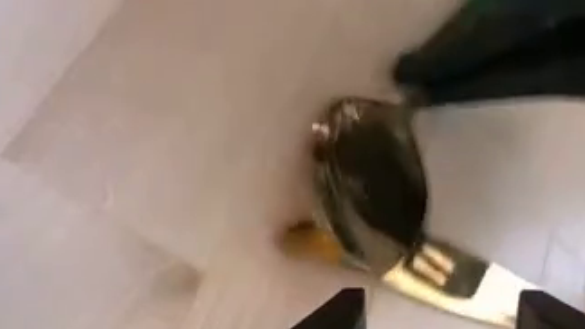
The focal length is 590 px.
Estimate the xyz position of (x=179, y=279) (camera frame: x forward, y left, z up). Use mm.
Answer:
(129, 24, -25)

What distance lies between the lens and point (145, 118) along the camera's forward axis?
13.5 cm

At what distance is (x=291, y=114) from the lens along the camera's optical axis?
157mm

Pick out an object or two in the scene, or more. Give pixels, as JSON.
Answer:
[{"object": "bowl", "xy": [374, 206]}]

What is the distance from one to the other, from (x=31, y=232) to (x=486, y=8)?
4.63 inches

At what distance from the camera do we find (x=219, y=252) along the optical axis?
0.14 metres

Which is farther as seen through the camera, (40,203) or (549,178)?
(549,178)

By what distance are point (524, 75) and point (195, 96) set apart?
8.6 centimetres

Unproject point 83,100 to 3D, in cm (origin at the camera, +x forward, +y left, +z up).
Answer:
(12.9, 4.2, 1.3)

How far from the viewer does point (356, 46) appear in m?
0.18

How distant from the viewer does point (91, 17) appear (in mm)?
135

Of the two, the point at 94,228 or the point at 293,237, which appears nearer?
the point at 94,228

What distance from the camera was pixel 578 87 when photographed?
148 mm

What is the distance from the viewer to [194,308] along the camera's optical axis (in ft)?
0.42

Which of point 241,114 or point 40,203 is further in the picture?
point 241,114

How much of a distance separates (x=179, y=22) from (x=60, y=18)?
2.6cm

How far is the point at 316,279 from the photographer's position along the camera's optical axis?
14.7cm
